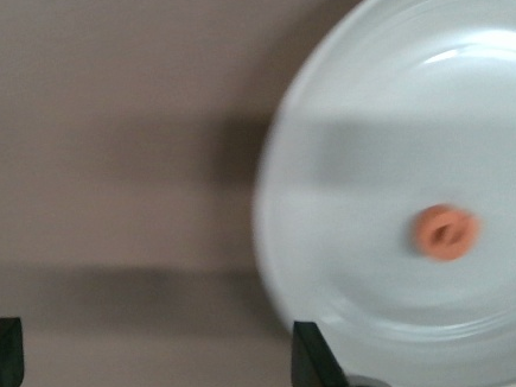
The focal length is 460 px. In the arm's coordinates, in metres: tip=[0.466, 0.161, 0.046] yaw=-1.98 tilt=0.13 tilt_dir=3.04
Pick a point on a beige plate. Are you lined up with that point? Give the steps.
Beige plate: at (367, 151)
Spot straight below the gripper: (162, 264)
Gap right in the picture ≈ 0.091 m
Gap up in the picture ≈ 0.054 m
Picture right, in the arm's axes = (cos(yaw), sin(yaw)) = (cos(-1.98), sin(-1.98)) = (-0.398, -0.917)
Picture up, in the arm's axes = (-sin(yaw), cos(yaw)) = (0.917, -0.398)
Move = gap right * picture right + gap up * picture up = 0.091 * (-0.398, -0.917) + 0.054 * (0.917, -0.398) = (0.013, -0.105) m
New position = tip + move = (0.466, 0.161) + (0.013, -0.105) = (0.479, 0.056) m
Length of the move = sqrt(0.013^2 + (-0.105)^2) = 0.106 m
Lined up (within 0.02 m)? 0.106 >= 0.02, so no
